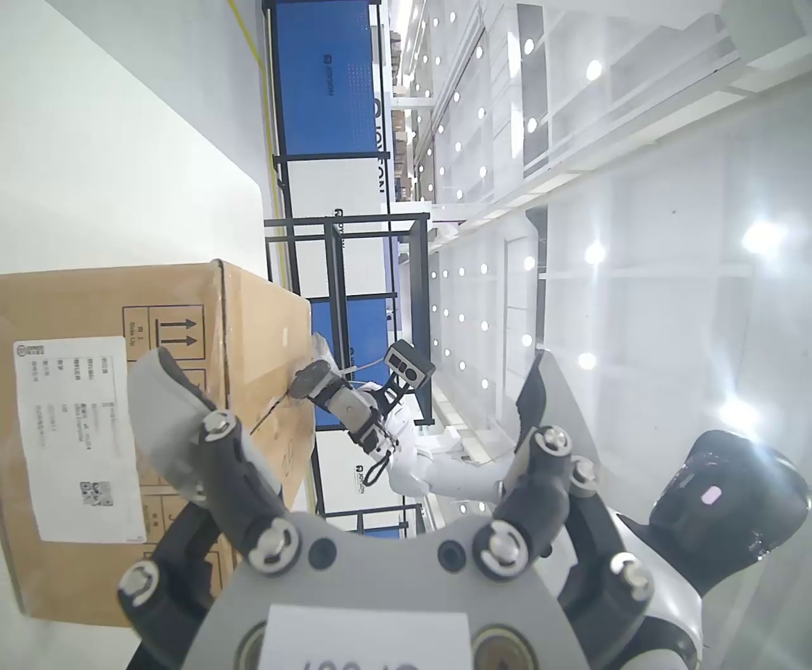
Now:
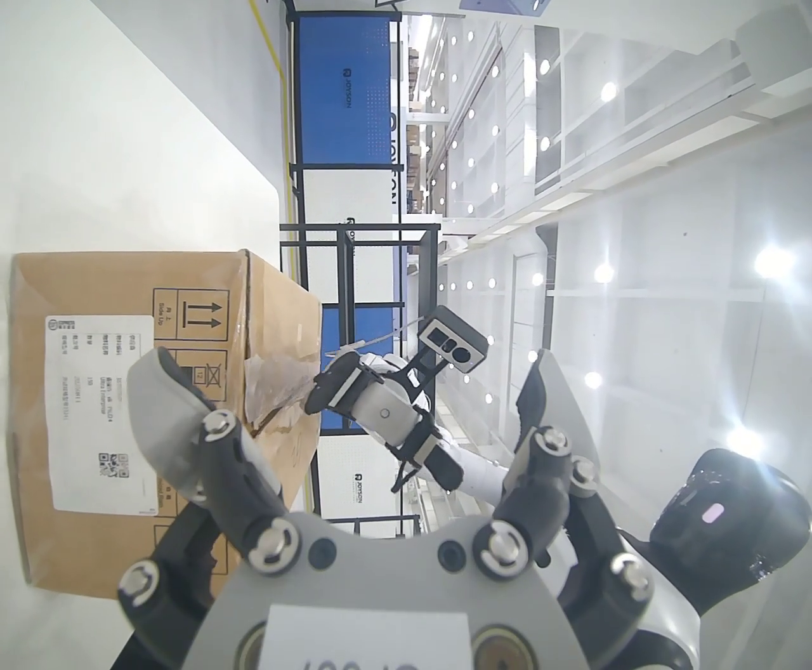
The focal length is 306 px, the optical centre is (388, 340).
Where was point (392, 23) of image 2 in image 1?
[371, 6]
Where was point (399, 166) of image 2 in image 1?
[386, 154]
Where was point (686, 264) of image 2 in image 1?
[676, 242]
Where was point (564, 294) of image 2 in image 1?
[556, 277]
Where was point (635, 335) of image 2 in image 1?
[628, 315]
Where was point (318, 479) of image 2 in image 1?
[319, 472]
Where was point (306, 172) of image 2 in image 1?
[290, 164]
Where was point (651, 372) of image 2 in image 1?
[644, 350]
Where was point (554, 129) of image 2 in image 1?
[541, 110]
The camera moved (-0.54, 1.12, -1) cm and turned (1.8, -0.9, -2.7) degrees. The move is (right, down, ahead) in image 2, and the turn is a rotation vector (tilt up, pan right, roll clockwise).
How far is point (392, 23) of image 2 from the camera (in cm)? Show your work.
Match in image 1: (371, 6)
Lens distortion: too large to triangulate
Estimated depth ~ 271.6 cm
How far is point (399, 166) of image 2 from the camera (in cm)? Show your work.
Match in image 1: (386, 154)
Lens distortion: small
Without the rotation = (386, 154) rotated by (-1.8, 0.9, 2.7) degrees = (399, 167)
Disparity in y = 167 - 166 = 1 px, too small to triangulate
Estimated depth ~ 296.3 cm
